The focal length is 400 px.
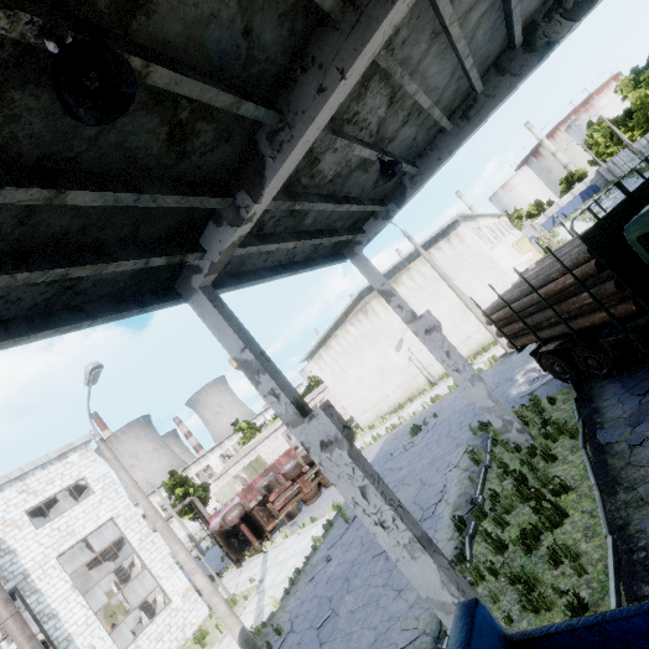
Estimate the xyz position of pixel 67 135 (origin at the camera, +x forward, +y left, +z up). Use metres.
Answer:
(3.52, 2.28, 1.66)

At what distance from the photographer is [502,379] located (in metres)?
18.9

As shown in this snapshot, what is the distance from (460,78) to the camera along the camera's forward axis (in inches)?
364

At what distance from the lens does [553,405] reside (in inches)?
498

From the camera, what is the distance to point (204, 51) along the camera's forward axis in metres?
3.93

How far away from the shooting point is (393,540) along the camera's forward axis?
586 cm

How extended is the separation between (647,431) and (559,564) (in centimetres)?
363

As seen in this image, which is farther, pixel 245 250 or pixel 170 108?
pixel 245 250

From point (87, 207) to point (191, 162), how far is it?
134 centimetres

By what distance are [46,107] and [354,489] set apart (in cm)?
576

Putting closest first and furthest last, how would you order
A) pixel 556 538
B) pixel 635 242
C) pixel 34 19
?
pixel 34 19, pixel 556 538, pixel 635 242

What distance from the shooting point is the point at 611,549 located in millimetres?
6341

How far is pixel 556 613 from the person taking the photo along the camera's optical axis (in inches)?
243

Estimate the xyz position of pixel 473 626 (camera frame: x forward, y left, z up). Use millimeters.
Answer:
(2485, -953, -1934)

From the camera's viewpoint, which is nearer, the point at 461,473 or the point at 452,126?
the point at 452,126

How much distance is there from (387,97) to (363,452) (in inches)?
917

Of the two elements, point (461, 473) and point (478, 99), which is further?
point (461, 473)

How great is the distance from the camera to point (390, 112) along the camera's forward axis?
7913mm

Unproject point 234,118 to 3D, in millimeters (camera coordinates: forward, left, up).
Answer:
(4897, 1097, 2495)

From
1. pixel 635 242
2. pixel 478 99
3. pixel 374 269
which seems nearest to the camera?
pixel 635 242

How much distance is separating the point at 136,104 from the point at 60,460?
21.7 meters

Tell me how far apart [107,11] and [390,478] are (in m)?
18.1

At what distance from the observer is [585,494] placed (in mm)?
8085
